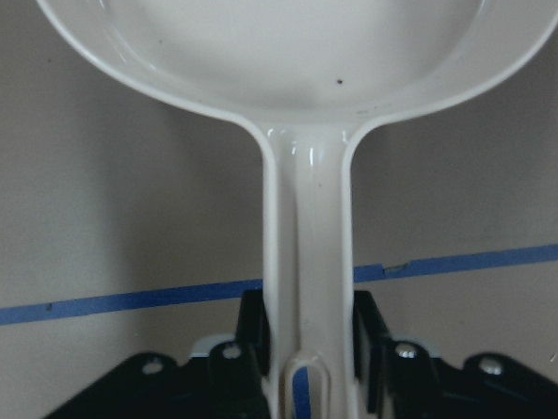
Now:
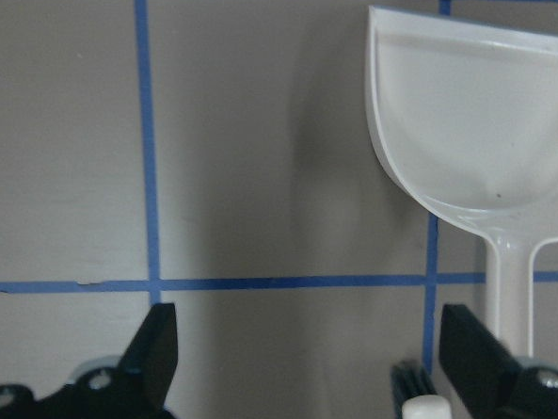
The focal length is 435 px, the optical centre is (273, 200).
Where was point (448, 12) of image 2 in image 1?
out of view
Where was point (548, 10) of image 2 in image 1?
out of view
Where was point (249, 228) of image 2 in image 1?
out of view
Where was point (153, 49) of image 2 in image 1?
out of view
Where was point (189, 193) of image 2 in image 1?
out of view
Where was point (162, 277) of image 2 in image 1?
out of view
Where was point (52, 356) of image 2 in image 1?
out of view
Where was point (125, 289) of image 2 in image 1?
out of view
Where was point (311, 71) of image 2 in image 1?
out of view
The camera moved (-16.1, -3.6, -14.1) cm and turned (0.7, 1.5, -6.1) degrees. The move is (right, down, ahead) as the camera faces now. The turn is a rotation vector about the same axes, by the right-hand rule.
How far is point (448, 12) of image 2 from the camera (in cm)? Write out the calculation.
Same point in image 1: out of view, so can't triangulate
Depth by eye ≈ 37.1 cm
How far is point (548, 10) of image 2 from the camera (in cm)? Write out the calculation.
Same point in image 1: out of view, so can't triangulate
Depth by eye ≈ 37.8 cm
